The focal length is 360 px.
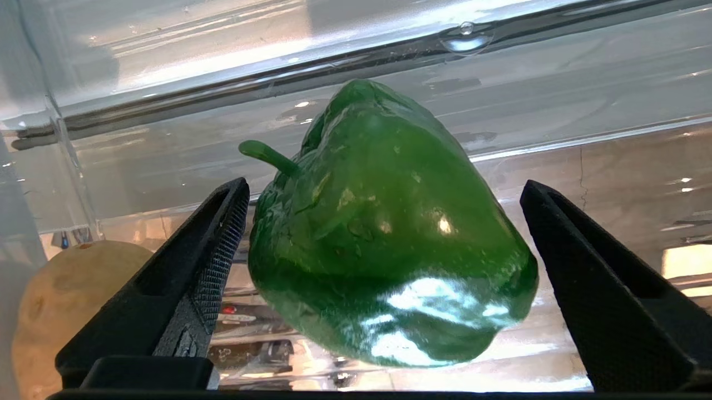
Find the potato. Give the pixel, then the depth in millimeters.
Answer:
(61, 300), 127 millimeters

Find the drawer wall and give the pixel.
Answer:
(557, 84)

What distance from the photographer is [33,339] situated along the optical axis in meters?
0.126

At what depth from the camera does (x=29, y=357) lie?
0.126 m

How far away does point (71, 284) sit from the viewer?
12.9cm

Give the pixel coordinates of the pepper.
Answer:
[389,239]

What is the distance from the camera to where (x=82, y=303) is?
0.127m

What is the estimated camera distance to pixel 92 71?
171 millimetres
